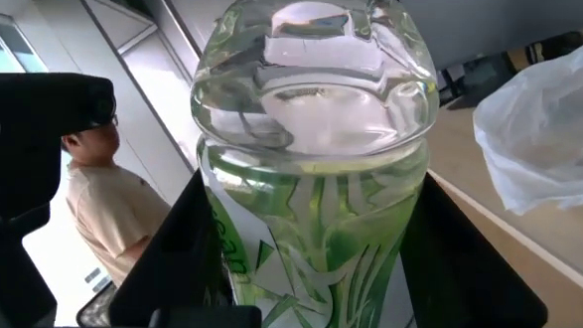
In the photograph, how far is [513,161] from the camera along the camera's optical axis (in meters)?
0.494

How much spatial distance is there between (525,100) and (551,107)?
0.153ft

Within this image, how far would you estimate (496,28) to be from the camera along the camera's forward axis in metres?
0.909

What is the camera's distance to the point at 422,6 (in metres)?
1.163

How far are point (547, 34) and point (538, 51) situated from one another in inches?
8.29

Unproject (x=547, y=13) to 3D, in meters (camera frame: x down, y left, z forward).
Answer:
(-0.346, -0.588, 0.762)

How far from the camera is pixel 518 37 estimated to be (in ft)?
2.799

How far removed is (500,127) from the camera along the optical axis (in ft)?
1.675

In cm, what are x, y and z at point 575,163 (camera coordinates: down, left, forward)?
(-0.1, -41.1, 47.9)

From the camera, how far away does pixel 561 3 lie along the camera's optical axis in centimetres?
72.4

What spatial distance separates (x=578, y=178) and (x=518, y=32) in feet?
1.947

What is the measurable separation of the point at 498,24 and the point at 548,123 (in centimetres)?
51.8

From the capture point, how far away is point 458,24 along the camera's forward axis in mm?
1042

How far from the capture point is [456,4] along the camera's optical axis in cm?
101.0

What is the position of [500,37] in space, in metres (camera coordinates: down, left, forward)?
(-0.350, -0.575, 0.909)

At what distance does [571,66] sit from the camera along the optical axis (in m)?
0.474
